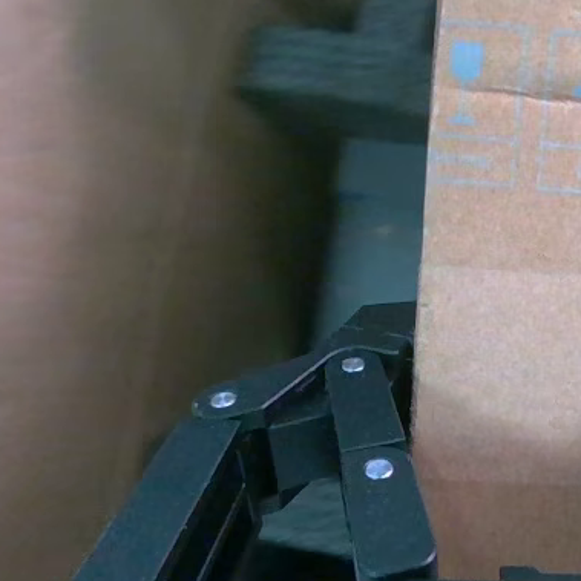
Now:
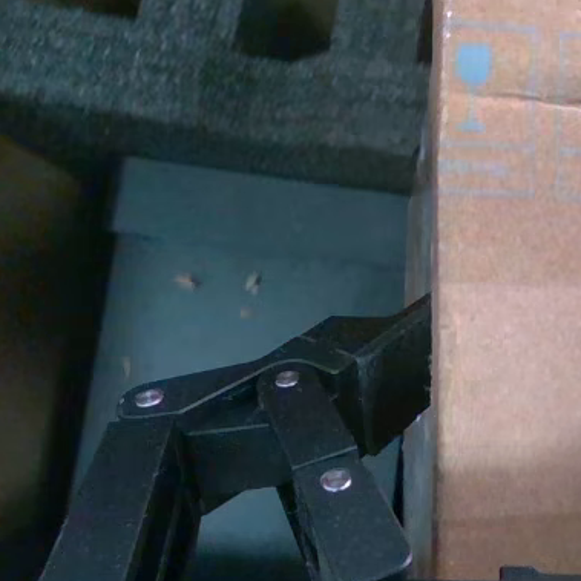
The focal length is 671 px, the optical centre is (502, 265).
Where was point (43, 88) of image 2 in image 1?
[296, 84]
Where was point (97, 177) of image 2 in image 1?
[327, 153]
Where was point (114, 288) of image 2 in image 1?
[336, 236]
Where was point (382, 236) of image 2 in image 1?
hidden
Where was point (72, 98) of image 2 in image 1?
[314, 91]
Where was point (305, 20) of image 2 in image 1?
hidden
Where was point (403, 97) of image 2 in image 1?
hidden
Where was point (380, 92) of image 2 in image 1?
hidden
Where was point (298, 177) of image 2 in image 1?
hidden
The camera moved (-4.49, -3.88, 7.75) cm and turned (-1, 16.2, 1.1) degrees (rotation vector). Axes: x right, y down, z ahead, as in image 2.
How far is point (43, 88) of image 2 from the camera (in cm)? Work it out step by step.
Same point in image 1: (296, 84)
Lens distortion: too large to triangulate
Depth ≈ 26.9 cm
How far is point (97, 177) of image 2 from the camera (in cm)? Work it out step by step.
Same point in image 1: (327, 153)
Lens distortion: small
With the camera's turn undone = (327, 153) rotated by (1, -16.2, -1.1) degrees = (98, 132)
Parallax in y = 132 - 177 = -45 px
Pixels from centre = 132 - 265 = -133 px
Depth = (focal length * move down - pixels from centre * move ahead) / parallax = (671 * (-3.88) - (-133) * 7.75) / (-45) = (-2603.48 - (-1030.75)) / (-45) = -1572.73 / (-45) = 34.9 cm
